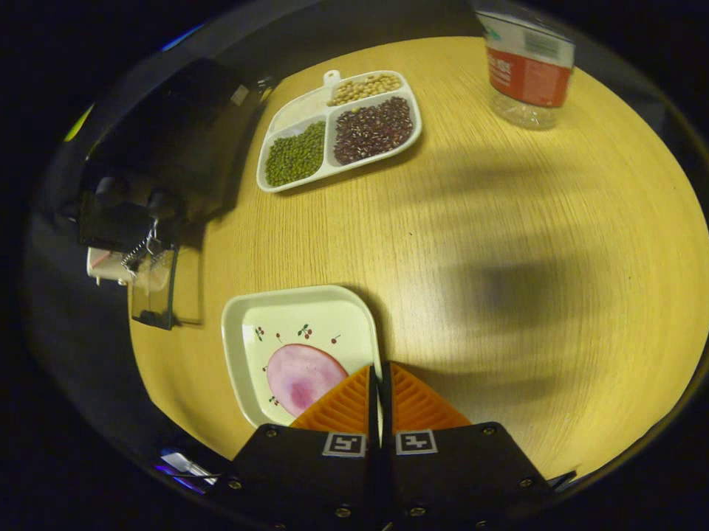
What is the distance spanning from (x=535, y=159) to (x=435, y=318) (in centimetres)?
14.1

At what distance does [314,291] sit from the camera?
151mm

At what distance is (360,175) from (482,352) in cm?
15.8

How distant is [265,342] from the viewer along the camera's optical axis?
0.179m

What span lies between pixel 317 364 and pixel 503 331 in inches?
4.86

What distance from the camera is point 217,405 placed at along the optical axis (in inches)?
8.60

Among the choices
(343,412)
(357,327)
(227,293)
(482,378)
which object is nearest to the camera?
(343,412)

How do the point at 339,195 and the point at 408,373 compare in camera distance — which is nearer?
the point at 408,373

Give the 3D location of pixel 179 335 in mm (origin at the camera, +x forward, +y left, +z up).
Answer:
(276, 273, -118)

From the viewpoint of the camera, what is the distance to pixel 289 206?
0.630 ft

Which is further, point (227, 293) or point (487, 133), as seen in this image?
point (227, 293)

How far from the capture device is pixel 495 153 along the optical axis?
12.3 centimetres

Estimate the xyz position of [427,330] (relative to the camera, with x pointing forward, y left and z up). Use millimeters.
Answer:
(129, -42, -43)

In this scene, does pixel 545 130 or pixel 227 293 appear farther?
pixel 227 293

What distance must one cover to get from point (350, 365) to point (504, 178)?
0.172 metres

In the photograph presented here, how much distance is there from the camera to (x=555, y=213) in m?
0.102

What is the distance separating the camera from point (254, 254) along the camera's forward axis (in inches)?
8.00

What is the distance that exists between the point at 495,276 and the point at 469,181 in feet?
0.231

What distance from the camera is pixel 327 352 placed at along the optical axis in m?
0.154

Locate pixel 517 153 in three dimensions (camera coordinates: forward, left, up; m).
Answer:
(0.116, -0.108, 0.090)

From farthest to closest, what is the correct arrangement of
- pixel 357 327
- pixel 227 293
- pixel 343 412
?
pixel 227 293 > pixel 357 327 > pixel 343 412

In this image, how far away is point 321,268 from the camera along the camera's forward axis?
16.7 cm

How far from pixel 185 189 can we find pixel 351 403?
235mm
